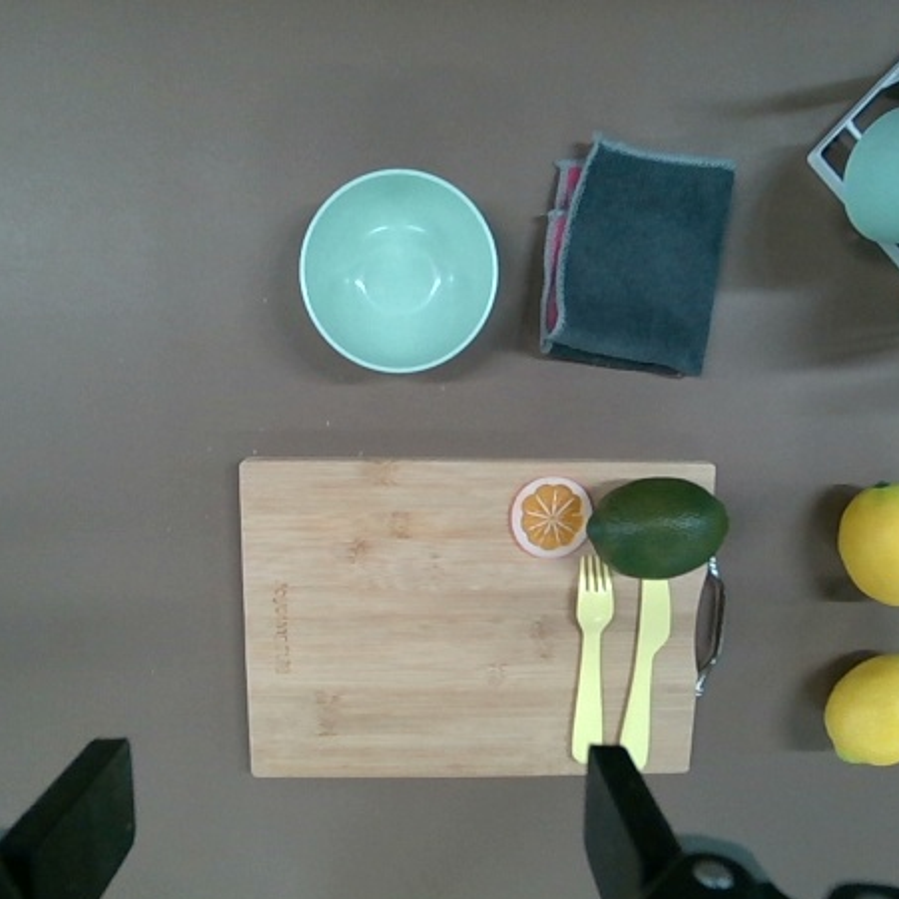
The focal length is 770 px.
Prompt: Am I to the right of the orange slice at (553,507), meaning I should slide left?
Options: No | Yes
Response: No

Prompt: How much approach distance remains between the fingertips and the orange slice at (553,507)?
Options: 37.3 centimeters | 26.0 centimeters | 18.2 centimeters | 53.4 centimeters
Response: 37.3 centimeters

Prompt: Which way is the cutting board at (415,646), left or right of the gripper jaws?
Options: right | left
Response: right

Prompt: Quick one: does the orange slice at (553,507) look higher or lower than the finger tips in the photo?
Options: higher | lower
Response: higher

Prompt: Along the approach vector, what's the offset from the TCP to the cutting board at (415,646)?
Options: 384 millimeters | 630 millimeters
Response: 384 millimeters

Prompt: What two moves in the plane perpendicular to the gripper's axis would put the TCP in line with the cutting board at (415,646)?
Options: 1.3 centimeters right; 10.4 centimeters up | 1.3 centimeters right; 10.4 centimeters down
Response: 1.3 centimeters right; 10.4 centimeters down

